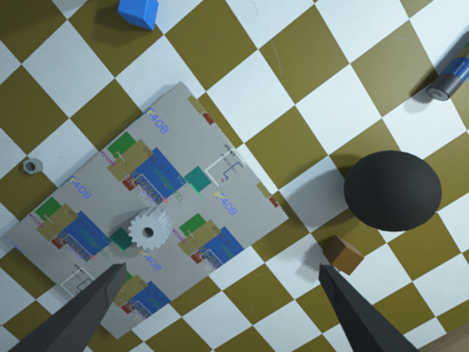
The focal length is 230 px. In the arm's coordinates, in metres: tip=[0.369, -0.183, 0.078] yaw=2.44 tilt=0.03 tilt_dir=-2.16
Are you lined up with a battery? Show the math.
Battery: at (451, 77)
Going straight down, the gripper lands at: (229, 186)
Offset right in the picture ~ 0.180 m
Offset up in the picture ~ 0.093 m
Picture right, in the arm's axes = (cos(yaw), sin(yaw)) = (cos(2.44), sin(2.44)) = (-0.764, 0.645)
Picture up, in the arm's axes = (-sin(yaw), cos(yaw)) = (-0.645, -0.764)
Move = offset right * picture right + offset up * picture up = 0.180 * (-0.764, 0.645) + 0.093 * (-0.645, -0.764) = (-0.198, 0.045) m
New position = tip + move = (0.369, -0.183) + (-0.198, 0.045) = (0.171, -0.138) m
Length of the move = sqrt((-0.198)**2 + 0.045**2) = 0.203 m
Lined up (within 0.02 m)? 0.203 >= 0.02, so no
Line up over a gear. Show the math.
Gear: at (153, 221)
Going straight down, the gripper lands at: (229, 186)
Offset right in the picture ~ -0.065 m
Offset up in the picture ~ -0.026 m
Picture right, in the arm's axes = (cos(yaw), sin(yaw)) = (cos(2.44), sin(2.44)) = (-0.764, 0.645)
Picture up, in the arm's axes = (-sin(yaw), cos(yaw)) = (-0.645, -0.764)
Move = offset right * picture right + offset up * picture up = -0.065 * (-0.764, 0.645) + (-0.026) * (-0.645, -0.764) = (0.066, -0.022) m
New position = tip + move = (0.369, -0.183) + (0.066, -0.022) = (0.435, -0.205) m
Length of the move = sqrt(0.066**2 + (-0.022)**2) = 0.070 m
Already lined up (within 0.02 m)? 0.070 >= 0.02, so no
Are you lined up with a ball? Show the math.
Ball: at (392, 191)
Going straight down, the gripper lands at: (229, 186)
Offset right in the picture ~ 0.115 m
Offset up in the picture ~ 0.011 m (measured in the arm's xy plane; from this camera angle, the point appears below the landing spot)
Picture right, in the arm's axes = (cos(yaw), sin(yaw)) = (cos(2.44), sin(2.44)) = (-0.764, 0.645)
Picture up, in the arm's axes = (-sin(yaw), cos(yaw)) = (-0.645, -0.764)
Move = offset right * picture right + offset up * picture up = 0.115 * (-0.764, 0.645) + 0.011 * (-0.645, -0.764) = (-0.095, 0.066) m
New position = tip + move = (0.369, -0.183) + (-0.095, 0.066) = (0.274, -0.117) m
Length of the move = sqrt((-0.095)**2 + 0.066**2) = 0.116 m
Lined up (within 0.02 m)? 0.116 >= 0.02, so no
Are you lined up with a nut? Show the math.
Nut: at (29, 166)
Going straight down, the gripper lands at: (229, 186)
Offset right in the picture ~ -0.189 m
Offset up in the picture ~ 0.017 m
Picture right, in the arm's axes = (cos(yaw), sin(yaw)) = (cos(2.44), sin(2.44)) = (-0.764, 0.645)
Picture up, in the arm's axes = (-sin(yaw), cos(yaw)) = (-0.645, -0.764)
Move = offset right * picture right + offset up * picture up = -0.189 * (-0.764, 0.645) + 0.017 * (-0.645, -0.764) = (0.133, -0.135) m
New position = tip + move = (0.369, -0.183) + (0.133, -0.135) = (0.502, -0.318) m
Length of the move = sqrt(0.133**2 + (-0.135)**2) = 0.190 m
Lined up (within 0.02 m)? 0.190 >= 0.02, so no
